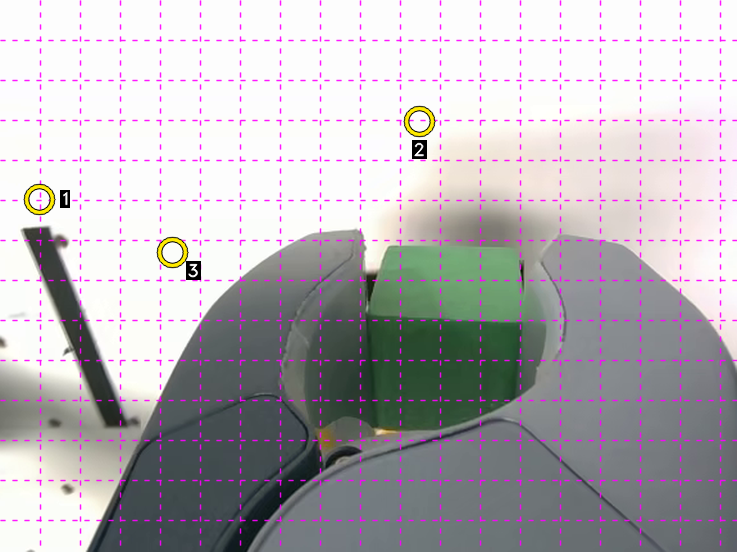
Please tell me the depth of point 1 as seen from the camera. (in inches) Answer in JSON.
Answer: {"estimate_in": 11}
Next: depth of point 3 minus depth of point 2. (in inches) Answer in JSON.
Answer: {"estimate_in": 2}
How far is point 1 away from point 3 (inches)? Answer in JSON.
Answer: {"estimate_in": 3}
